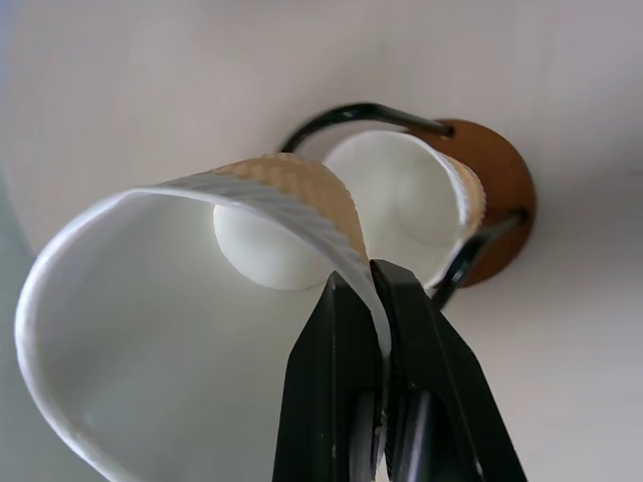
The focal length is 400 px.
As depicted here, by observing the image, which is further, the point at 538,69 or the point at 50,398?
the point at 538,69

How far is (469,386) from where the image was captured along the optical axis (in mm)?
61

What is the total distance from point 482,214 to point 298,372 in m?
0.193

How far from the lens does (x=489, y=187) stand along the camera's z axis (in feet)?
0.747

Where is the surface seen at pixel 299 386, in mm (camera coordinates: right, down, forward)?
(-3, 22, 62)

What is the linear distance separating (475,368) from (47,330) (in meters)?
0.076

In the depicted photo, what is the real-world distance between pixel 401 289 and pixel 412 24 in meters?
0.228

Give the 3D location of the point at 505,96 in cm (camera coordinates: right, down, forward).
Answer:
(10.6, -8.4, 22.5)

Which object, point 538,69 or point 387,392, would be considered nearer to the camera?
point 387,392

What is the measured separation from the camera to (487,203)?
0.750 feet

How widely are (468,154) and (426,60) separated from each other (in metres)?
0.066

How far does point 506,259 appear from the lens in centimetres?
22.8

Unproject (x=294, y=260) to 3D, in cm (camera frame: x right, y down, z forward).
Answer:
(-1.0, 0.7, 14.6)

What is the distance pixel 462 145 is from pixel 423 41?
0.233 ft

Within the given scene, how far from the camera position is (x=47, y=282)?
0.221 feet

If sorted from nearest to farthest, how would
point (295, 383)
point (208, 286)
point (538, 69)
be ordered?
point (295, 383) → point (208, 286) → point (538, 69)

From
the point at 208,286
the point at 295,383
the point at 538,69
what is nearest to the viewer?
the point at 295,383

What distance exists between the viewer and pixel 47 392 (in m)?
0.073

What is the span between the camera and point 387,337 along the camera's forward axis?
0.068 metres

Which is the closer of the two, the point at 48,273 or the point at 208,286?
the point at 48,273

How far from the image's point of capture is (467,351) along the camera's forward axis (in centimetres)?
6.6

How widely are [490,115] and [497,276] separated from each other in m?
0.097

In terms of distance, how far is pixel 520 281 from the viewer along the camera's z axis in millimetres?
239
